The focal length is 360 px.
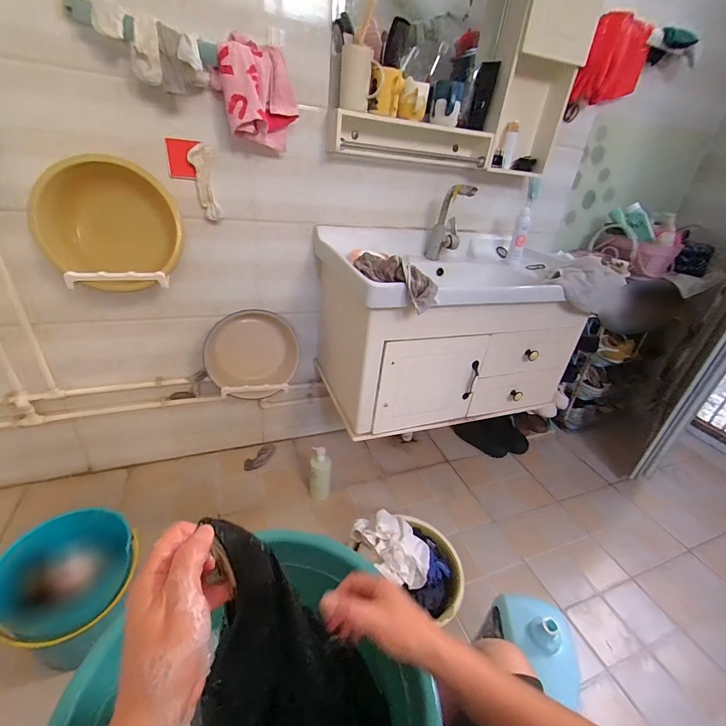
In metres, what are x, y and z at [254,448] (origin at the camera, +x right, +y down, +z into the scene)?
(-0.450, 0.357, 1.498)

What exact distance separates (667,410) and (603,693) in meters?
1.357

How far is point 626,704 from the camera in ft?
2.842

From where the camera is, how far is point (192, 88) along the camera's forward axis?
2.769 ft

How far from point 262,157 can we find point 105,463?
1.209m

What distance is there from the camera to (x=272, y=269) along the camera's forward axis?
1204 millimetres

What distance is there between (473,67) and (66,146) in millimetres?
1136

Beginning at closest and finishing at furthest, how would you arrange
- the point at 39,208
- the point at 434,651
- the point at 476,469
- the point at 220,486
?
the point at 434,651 < the point at 39,208 < the point at 220,486 < the point at 476,469

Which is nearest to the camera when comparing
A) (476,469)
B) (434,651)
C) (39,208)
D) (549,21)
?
(434,651)

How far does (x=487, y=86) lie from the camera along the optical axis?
1.060 m

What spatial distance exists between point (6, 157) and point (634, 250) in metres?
1.935

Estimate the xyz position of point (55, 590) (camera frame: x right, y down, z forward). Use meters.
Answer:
(-0.697, 0.516, 0.814)

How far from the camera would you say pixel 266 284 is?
1225mm

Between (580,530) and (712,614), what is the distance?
1.272 ft

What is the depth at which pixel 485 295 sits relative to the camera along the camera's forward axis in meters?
1.367

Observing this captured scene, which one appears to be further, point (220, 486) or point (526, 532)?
point (220, 486)

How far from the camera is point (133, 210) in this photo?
91.0cm

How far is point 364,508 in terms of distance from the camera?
4.388ft

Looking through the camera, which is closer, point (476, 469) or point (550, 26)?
point (550, 26)

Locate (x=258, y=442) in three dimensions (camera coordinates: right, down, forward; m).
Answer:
(-0.442, 0.338, 1.525)

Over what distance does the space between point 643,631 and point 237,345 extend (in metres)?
1.467

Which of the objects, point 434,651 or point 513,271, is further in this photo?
point 513,271

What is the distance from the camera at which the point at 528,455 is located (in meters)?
1.605
